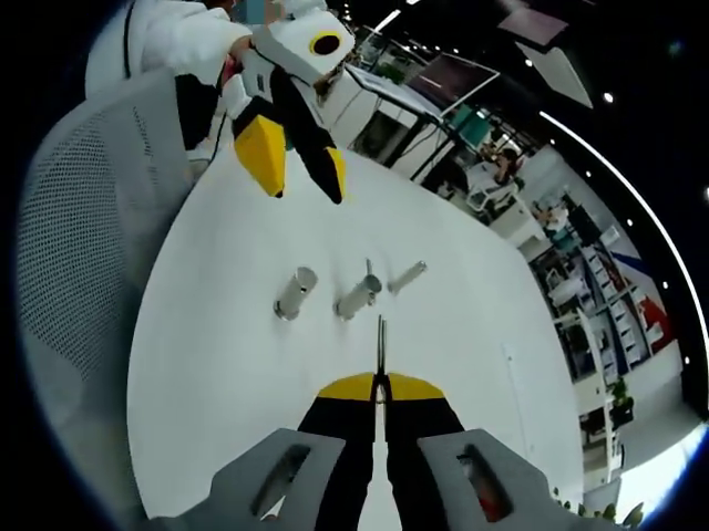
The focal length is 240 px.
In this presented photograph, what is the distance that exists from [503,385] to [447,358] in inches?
6.56

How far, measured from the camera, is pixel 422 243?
0.45 metres

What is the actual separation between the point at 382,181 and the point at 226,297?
0.42 metres

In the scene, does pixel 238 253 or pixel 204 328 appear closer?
pixel 204 328

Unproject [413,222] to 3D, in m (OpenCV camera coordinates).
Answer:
(0.092, -0.100, 0.472)

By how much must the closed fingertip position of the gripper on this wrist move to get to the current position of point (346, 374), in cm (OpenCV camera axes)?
(-2.7, 4.2, 9.6)

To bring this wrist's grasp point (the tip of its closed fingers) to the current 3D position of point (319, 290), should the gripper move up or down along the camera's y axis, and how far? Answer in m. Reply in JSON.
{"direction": "up", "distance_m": 0.041}

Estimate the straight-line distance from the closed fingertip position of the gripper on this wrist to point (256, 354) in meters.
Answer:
0.12

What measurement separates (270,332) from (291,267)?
0.270ft

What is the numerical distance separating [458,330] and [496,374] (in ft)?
0.41

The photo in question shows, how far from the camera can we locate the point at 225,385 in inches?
6.03

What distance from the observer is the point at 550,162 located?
3.75 metres

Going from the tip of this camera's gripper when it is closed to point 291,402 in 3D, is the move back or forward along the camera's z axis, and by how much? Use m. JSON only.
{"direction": "forward", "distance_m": 0.052}

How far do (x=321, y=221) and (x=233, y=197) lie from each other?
0.428ft

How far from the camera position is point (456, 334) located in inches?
13.90

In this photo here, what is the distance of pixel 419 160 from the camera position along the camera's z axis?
1.89 metres

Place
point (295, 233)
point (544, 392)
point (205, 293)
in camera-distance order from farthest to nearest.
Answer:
point (544, 392), point (295, 233), point (205, 293)

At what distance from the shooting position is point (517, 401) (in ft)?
1.15

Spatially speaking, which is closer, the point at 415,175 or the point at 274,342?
the point at 274,342

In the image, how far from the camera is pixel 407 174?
1988 millimetres

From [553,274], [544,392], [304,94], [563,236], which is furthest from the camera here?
[553,274]

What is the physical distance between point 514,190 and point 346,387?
12.186 feet

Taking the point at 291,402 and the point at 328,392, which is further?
the point at 291,402

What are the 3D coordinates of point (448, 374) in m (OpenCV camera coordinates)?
(0.110, 0.143, 0.294)

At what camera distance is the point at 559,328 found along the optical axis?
2700mm

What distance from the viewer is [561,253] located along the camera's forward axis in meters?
3.13

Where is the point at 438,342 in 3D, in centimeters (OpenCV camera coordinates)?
(10.0, 10.2, 32.0)
